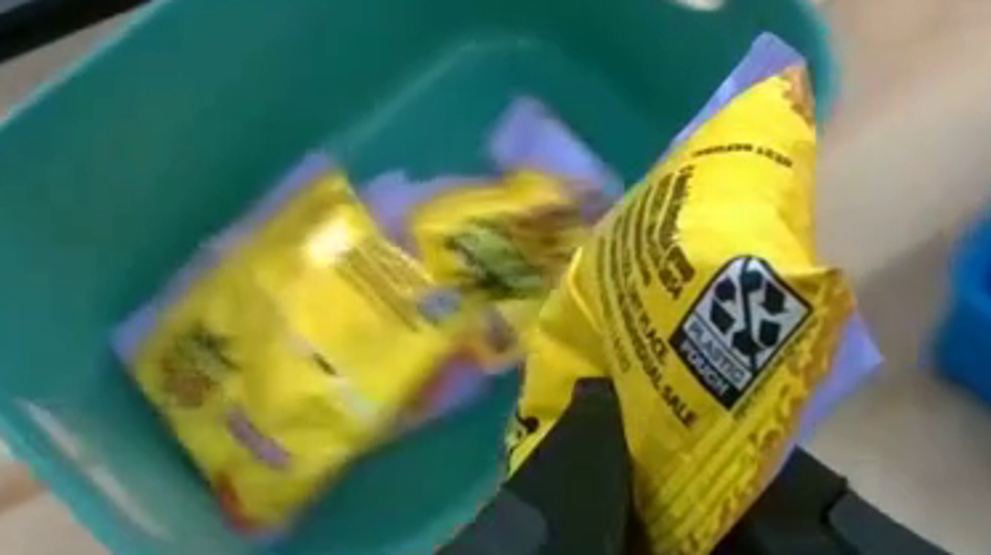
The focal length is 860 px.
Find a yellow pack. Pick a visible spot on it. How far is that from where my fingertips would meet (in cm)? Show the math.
Where the fingertips would meet: pixel (648, 416), depth ≈ 11.0 cm
Yellow pack: pixel (285, 359), depth ≈ 22.9 cm
Ahead = object depth - fingertip depth = 22.9 - 11.0 = 11.9 cm
Right of the fingertips ≈ -8.5 cm
Down from the fingertips ≈ 0.6 cm
Straight-line distance = sqrt(ahead^2 + right^2 + down^2) = sqrt(11.9^2 + (-8.5)^2 + 0.6^2) = 14.6 cm
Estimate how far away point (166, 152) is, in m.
0.240
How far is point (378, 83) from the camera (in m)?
0.289
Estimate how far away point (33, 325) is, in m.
0.215
